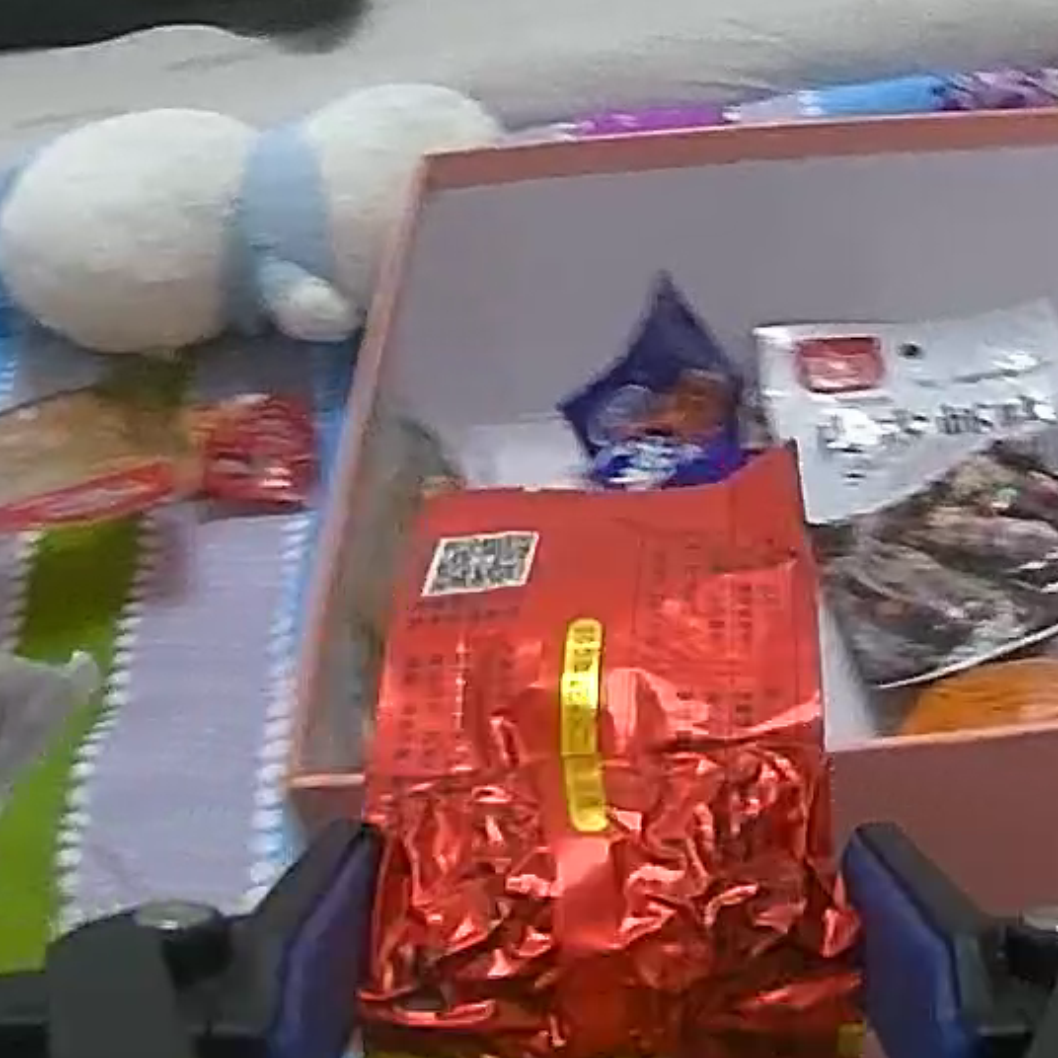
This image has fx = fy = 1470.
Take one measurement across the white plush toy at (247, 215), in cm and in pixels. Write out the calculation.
True size ≈ 9.0 cm
Endpoints: (238, 122), (259, 328)
Size in the image = √((259 − 238)² + (328 − 122)²) = 207 px
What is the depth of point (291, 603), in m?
0.500
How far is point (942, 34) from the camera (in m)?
0.750
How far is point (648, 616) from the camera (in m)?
0.164
